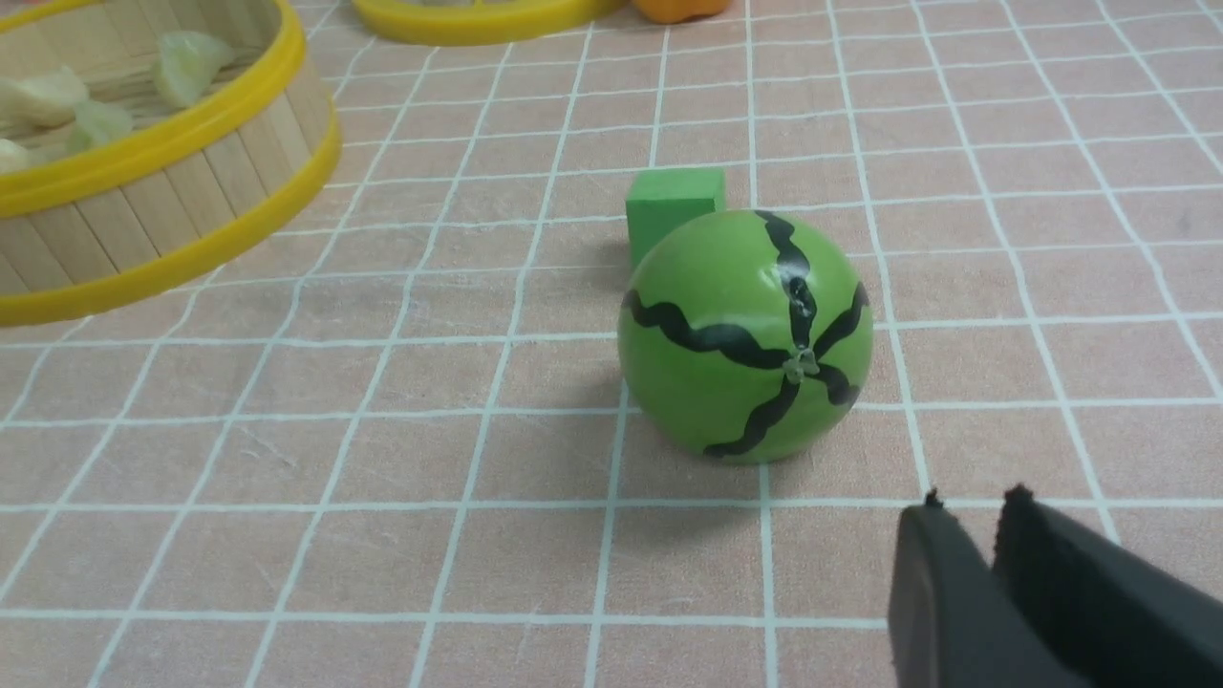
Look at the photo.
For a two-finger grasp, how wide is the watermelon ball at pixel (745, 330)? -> 2.9in.
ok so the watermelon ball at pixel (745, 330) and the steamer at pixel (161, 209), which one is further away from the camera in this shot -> The steamer.
